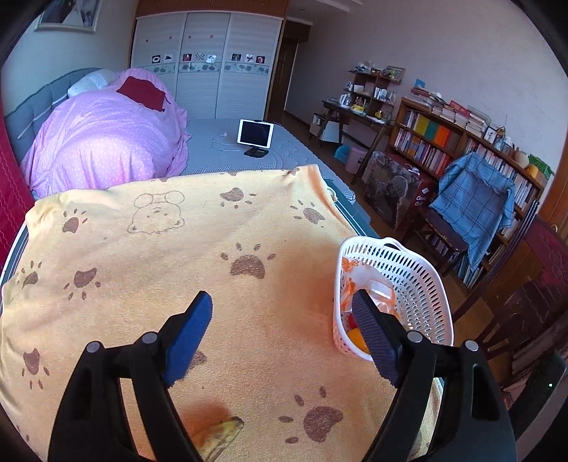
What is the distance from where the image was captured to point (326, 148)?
3142mm

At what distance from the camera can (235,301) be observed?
248 millimetres

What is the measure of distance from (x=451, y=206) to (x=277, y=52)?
11.065ft

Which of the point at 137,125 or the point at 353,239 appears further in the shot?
the point at 137,125

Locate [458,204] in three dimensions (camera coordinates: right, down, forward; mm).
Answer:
(1302, -219, 1215)

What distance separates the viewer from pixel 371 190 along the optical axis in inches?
78.23

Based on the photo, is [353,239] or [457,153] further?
[457,153]

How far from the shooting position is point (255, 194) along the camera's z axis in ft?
1.347

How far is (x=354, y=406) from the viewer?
0.579 feet

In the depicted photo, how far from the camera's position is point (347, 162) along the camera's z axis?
2.606 metres

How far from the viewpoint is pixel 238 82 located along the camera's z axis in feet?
9.400

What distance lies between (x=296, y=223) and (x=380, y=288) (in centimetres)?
19.2

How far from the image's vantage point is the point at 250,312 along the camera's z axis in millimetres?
243

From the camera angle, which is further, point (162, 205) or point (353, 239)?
point (162, 205)

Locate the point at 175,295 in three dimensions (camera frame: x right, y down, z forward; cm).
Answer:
(-12.8, 7.4, 23.3)

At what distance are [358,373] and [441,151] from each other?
6.847ft

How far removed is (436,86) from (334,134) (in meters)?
1.833

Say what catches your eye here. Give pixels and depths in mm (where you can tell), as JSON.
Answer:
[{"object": "white basket", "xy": [422, 270], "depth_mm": 271}, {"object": "stand", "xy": [257, 152], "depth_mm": 1454}, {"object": "yellowish peel-like scrap", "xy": [220, 435]}]
